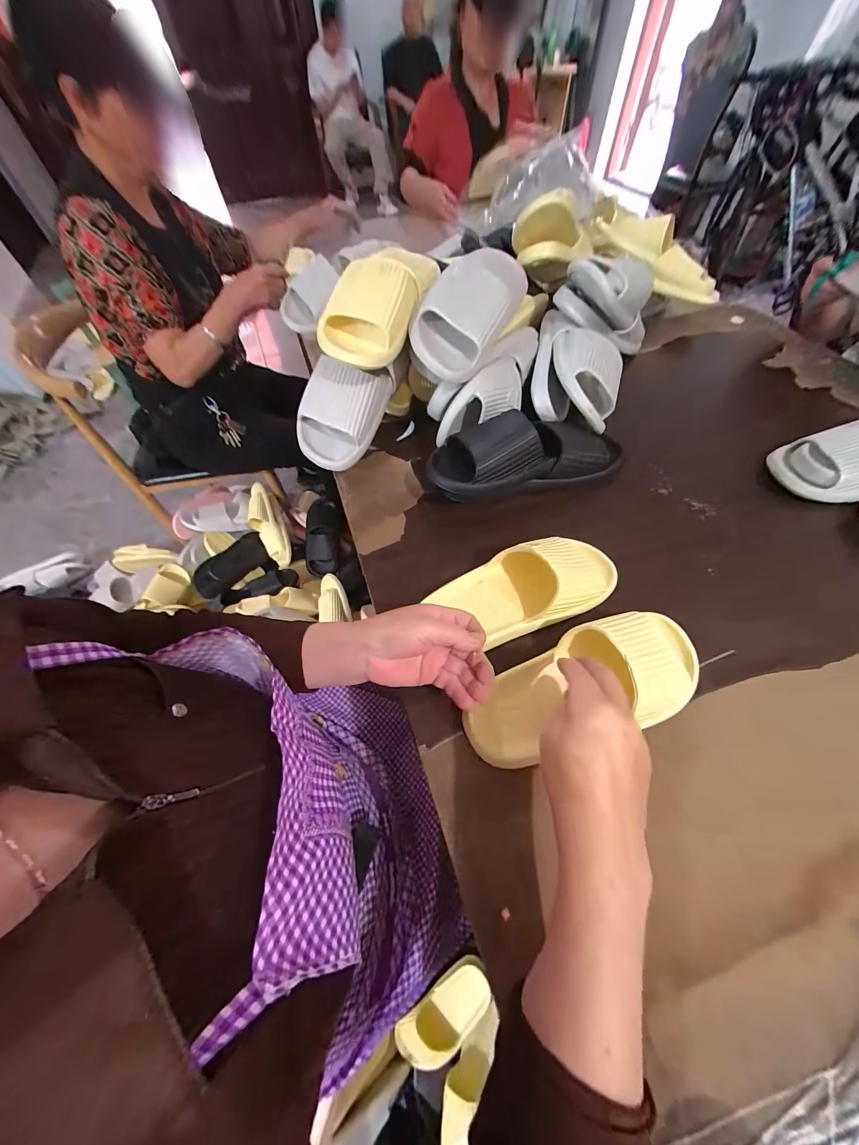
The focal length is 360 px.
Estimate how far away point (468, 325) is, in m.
0.492
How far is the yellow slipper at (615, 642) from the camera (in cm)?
34.7
